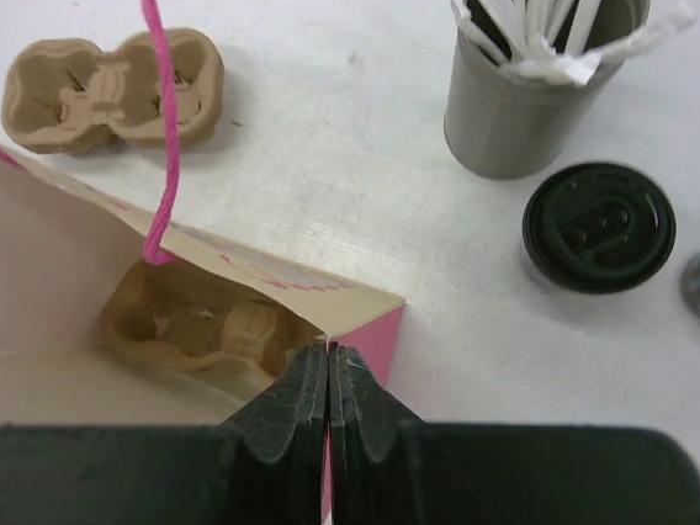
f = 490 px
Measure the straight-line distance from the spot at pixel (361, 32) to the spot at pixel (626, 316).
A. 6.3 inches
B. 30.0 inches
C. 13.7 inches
C
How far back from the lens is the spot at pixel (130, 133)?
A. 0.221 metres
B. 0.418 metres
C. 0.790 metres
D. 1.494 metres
B
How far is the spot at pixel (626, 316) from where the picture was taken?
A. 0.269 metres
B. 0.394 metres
B
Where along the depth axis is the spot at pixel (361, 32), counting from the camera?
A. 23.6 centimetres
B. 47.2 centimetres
B
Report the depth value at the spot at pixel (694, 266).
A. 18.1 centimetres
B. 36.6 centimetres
B
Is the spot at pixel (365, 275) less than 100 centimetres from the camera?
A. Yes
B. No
A
